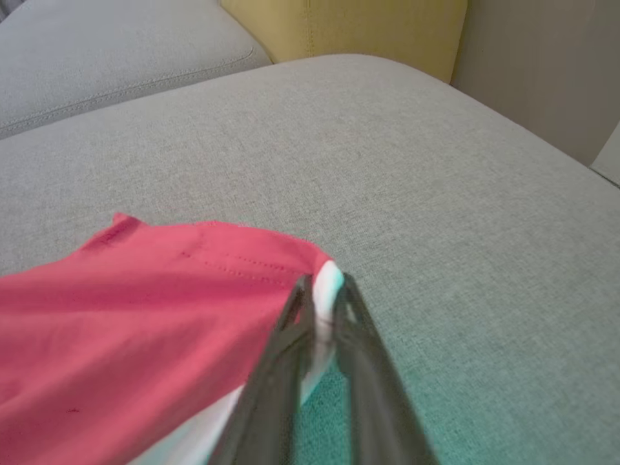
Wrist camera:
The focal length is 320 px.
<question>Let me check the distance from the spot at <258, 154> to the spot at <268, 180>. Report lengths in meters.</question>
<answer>roughly 0.032m</answer>
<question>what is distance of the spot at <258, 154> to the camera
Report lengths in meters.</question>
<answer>0.227m from the camera.</answer>
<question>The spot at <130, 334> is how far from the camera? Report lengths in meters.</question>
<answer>It's roughly 0.117m from the lens.</answer>
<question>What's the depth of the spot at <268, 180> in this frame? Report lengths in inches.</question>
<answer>Its depth is about 8.1in.</answer>
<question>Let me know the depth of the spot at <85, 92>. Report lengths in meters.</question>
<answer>The camera is 0.449m from the spot at <85, 92>.</answer>
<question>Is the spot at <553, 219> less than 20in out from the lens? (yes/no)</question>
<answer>yes</answer>
